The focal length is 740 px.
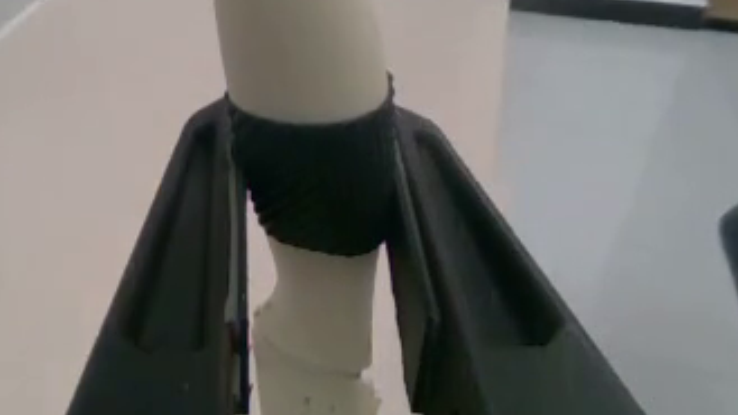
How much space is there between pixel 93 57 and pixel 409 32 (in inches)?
14.46

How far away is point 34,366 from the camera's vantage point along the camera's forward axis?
462 mm

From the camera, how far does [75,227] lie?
1.867 ft

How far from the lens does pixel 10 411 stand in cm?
43.6

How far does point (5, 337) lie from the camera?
47.8cm

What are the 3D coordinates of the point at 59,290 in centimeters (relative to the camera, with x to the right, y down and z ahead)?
(-22.9, 6.2, 51.5)

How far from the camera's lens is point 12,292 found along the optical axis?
0.509 metres

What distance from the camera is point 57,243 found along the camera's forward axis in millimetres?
554

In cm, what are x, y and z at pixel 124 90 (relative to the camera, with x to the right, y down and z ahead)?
(-25.7, -12.2, 73.3)

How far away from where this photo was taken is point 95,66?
764mm

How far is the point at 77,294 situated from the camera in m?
0.513

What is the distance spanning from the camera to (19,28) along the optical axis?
81.8 centimetres

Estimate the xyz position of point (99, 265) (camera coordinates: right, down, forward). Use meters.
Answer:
(-0.207, 0.046, 0.538)
